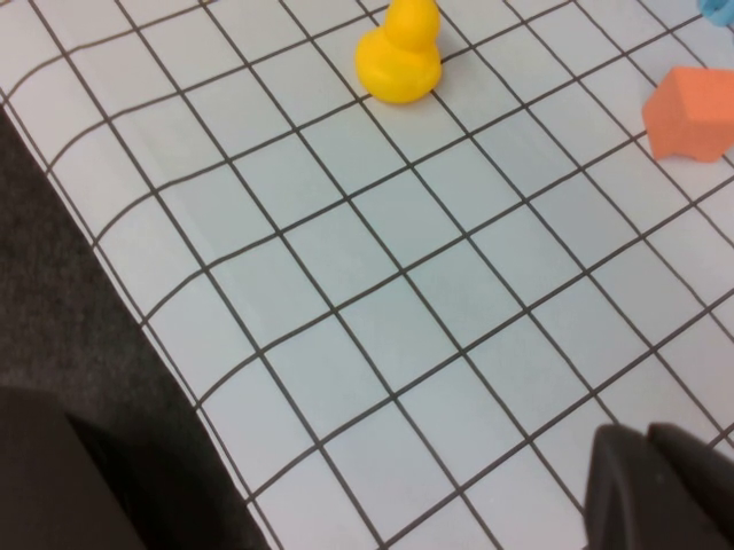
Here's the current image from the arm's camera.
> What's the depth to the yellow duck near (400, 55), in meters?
0.358 m.
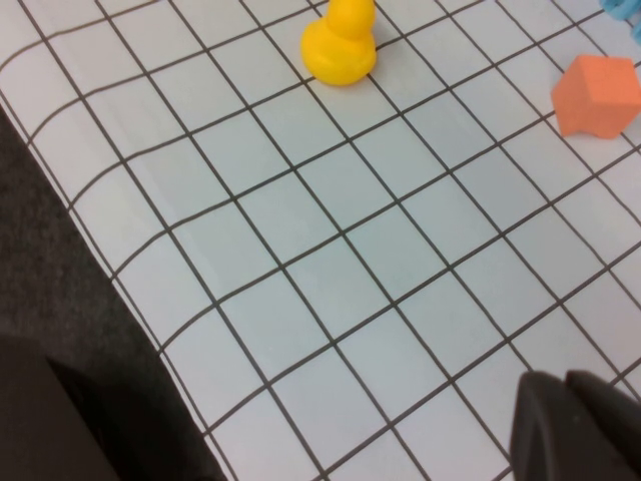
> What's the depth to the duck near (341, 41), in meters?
0.356 m.
